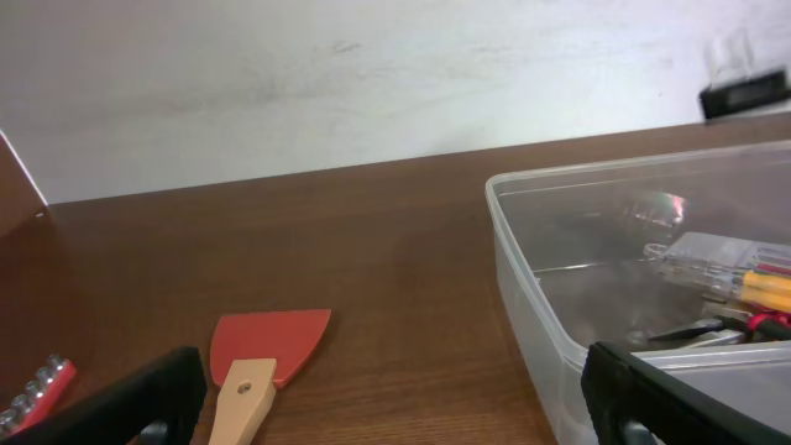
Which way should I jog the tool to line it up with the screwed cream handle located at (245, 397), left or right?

left

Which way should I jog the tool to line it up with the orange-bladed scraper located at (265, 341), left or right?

left

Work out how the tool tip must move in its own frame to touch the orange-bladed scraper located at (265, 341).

104 mm to the left, 150 mm down, 171 mm forward

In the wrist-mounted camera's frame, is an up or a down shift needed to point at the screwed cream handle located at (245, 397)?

down

